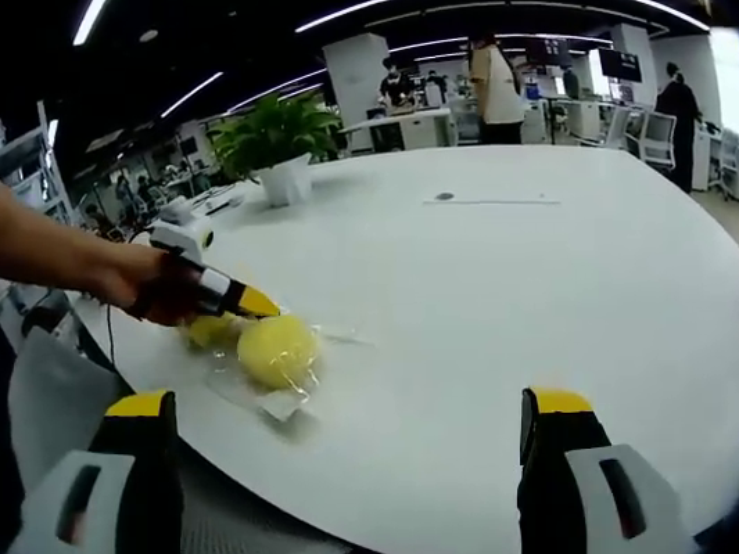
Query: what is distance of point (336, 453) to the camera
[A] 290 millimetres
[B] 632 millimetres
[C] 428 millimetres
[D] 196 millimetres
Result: D
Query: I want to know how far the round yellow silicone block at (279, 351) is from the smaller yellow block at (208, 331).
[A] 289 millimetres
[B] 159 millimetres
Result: B
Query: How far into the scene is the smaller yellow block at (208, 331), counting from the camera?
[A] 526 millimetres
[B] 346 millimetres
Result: B
